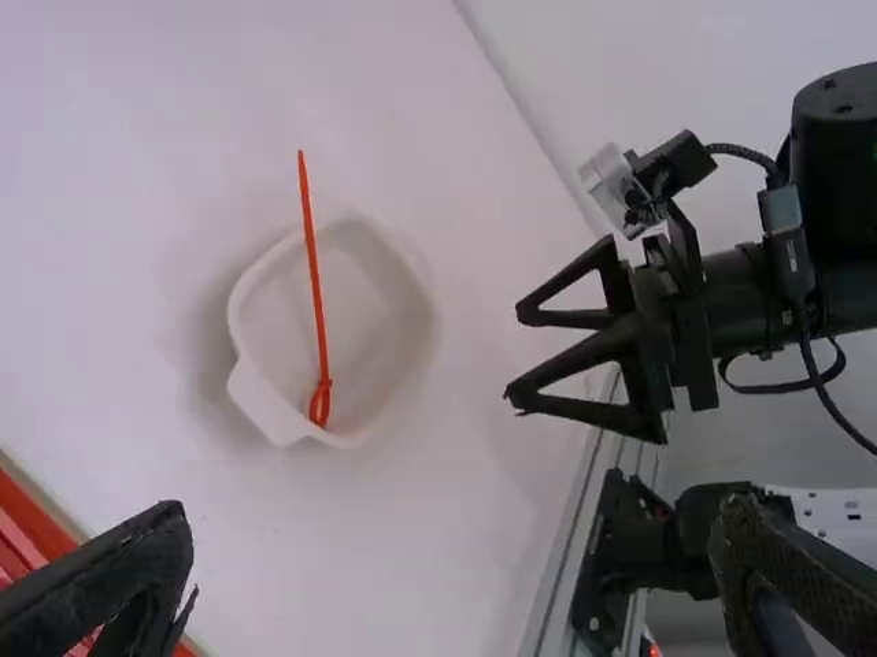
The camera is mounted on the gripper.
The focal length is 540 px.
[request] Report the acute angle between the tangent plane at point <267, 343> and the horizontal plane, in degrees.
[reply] 1
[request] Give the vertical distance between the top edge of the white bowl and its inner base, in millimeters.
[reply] 39
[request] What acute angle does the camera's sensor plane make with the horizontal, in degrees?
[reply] 52
